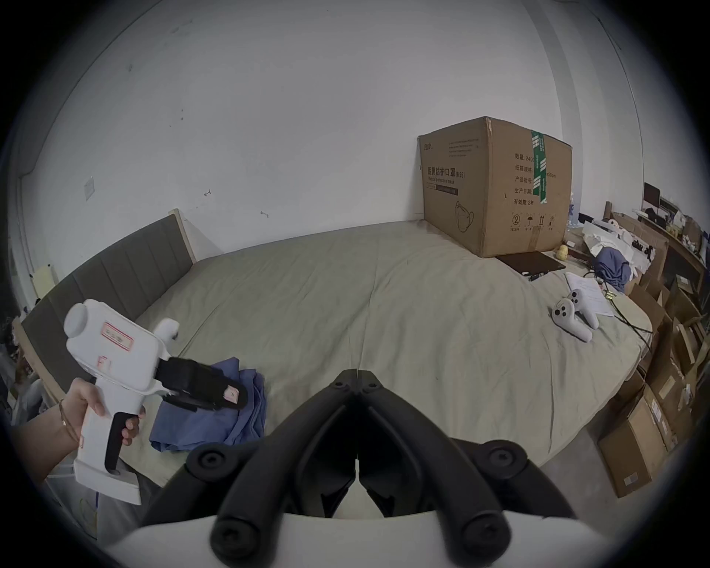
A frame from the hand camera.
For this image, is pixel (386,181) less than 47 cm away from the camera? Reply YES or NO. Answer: NO.
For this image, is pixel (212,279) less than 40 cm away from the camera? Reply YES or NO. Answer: NO.
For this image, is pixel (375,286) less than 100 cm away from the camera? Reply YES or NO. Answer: YES.
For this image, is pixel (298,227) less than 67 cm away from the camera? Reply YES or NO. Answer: NO.
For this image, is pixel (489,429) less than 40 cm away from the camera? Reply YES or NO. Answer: YES.
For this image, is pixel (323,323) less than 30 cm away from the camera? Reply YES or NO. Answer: NO.
